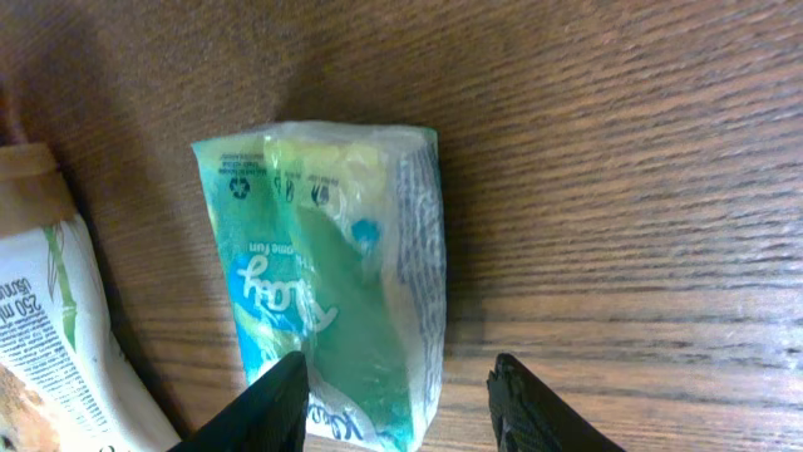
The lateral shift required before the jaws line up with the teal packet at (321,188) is 1.4 cm left.
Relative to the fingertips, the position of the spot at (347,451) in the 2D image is lower.
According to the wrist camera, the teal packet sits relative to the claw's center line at 4.5 cm up.
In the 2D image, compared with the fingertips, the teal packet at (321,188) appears higher.
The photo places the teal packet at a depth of 7.7 cm.
